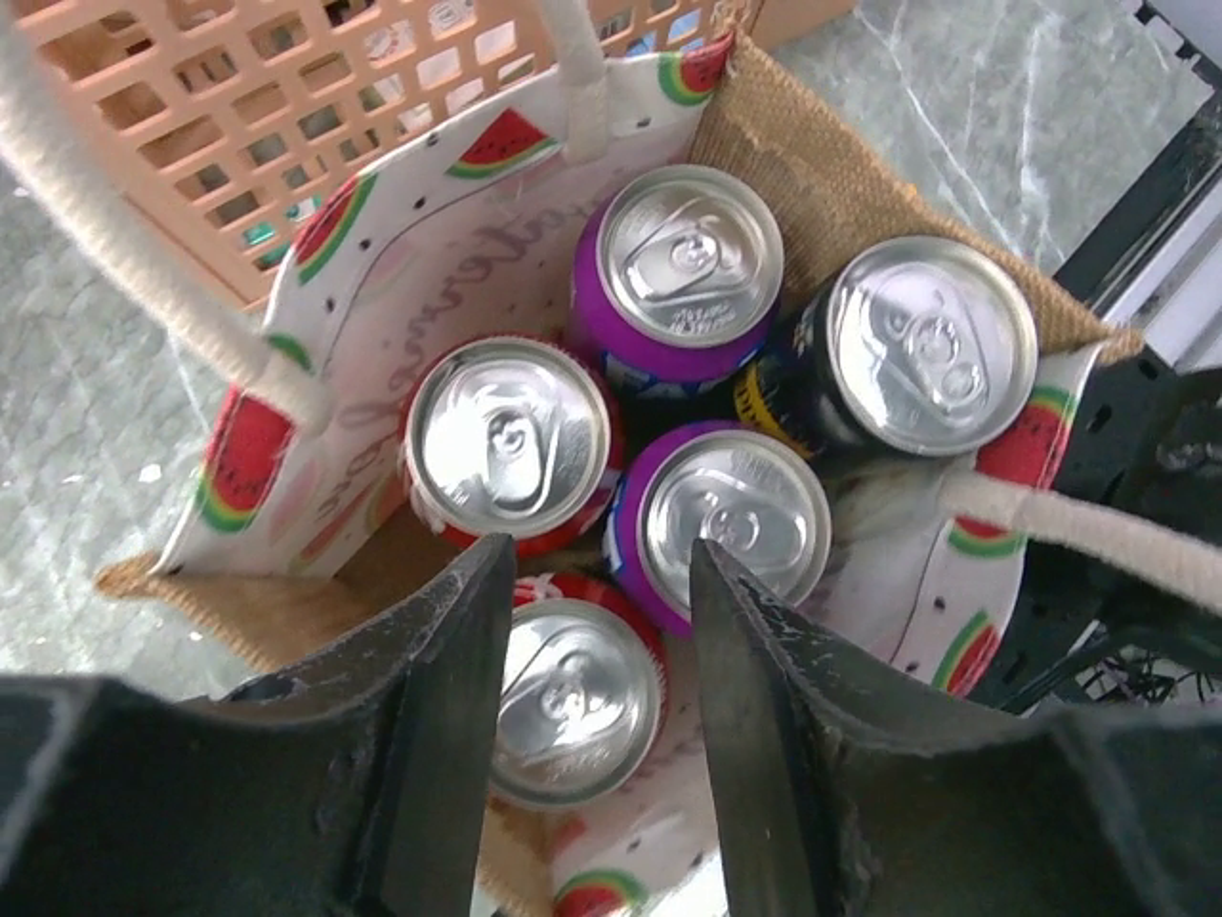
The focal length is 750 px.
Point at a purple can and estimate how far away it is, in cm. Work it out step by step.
Pixel: (680, 258)
Edge pixels: (666, 396), (687, 164)
Span in pixels = √((687 - 666)² + (396 - 164)²) = 233 px
Actual span ≈ 6.7 cm
Distance from the camera = focal length × actual span / span in pixels = 750 × 6.7 / 233 = 21.6 cm
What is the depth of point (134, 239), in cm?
12.7
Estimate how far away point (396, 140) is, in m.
0.262
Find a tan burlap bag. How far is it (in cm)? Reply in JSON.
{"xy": [837, 201], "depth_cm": 20.3}
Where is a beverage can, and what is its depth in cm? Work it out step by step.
Pixel: (583, 688)
Edge pixels: (569, 807), (598, 582)
Span in pixels = √((598 - 569)² + (807 - 582)²) = 227 px
Actual span ≈ 5.8 cm
Distance from the camera = focal length × actual span / span in pixels = 750 × 5.8 / 227 = 19.2 cm
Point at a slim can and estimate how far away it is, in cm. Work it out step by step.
Pixel: (909, 358)
Edge pixels: (764, 349), (1037, 345)
Span in pixels = √((1037 - 764)² + (349 - 345)²) = 273 px
Actual span ≈ 6.9 cm
Distance from the camera = focal length × actual span / span in pixels = 750 × 6.9 / 273 = 19.0 cm
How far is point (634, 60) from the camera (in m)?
0.181
